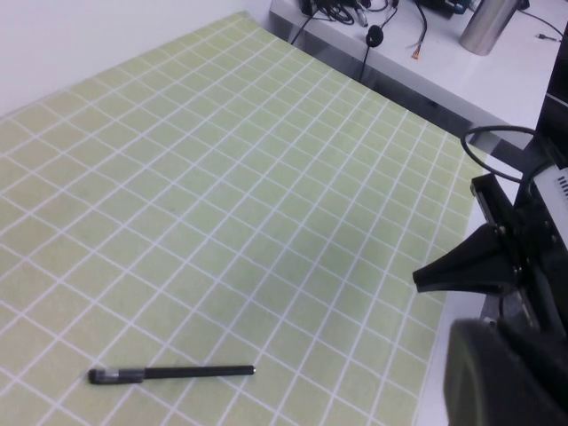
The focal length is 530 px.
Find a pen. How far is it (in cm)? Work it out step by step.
Location: (170, 374)
Edge pixels: (88, 376), (253, 373)
Size in the image = sqrt((253 - 88)^2 + (376 - 373)^2) = 165 px
Physical size ≈ 14.5 cm
Distance from the camera = focal length * physical size / size in the image = 530 * 14.5 / 165 = 46.6 cm
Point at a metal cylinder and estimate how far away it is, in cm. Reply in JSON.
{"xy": [487, 18], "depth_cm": 100.2}
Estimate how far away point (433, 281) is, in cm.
42.6
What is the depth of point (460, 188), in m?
0.840
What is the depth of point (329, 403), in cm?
51.0
